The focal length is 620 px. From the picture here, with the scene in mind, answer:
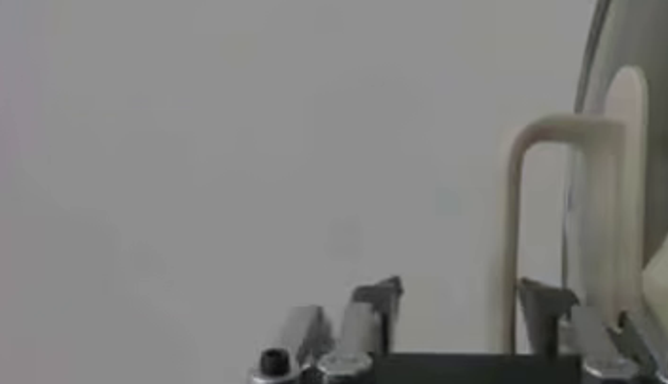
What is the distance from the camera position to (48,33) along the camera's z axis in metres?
0.561

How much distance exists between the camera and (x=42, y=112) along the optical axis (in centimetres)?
54.5

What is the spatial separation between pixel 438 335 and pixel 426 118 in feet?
0.582

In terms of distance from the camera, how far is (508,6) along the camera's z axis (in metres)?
0.541

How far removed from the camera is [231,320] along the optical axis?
0.498 metres

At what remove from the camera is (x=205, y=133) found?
1.743 ft

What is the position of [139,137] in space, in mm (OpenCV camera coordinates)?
(-155, -46, 535)

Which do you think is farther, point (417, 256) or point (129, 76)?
point (129, 76)

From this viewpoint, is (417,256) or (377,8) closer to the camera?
(417,256)

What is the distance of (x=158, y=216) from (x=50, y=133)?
11.4 centimetres

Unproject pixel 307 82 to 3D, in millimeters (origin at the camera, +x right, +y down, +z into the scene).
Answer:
(-21, -94, 536)

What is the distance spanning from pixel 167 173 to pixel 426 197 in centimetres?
20.9

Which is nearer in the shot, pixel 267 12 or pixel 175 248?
pixel 175 248

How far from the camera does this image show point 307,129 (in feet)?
1.729

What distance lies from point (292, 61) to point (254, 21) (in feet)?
0.167

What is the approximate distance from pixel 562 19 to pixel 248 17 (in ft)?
0.926

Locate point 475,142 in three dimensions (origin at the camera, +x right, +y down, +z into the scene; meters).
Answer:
(0.120, -0.041, 0.514)

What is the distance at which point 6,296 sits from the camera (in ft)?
1.690

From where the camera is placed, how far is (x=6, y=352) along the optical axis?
0.506 metres

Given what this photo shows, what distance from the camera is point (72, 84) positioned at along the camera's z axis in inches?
21.61

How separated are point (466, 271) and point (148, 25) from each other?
34.1cm
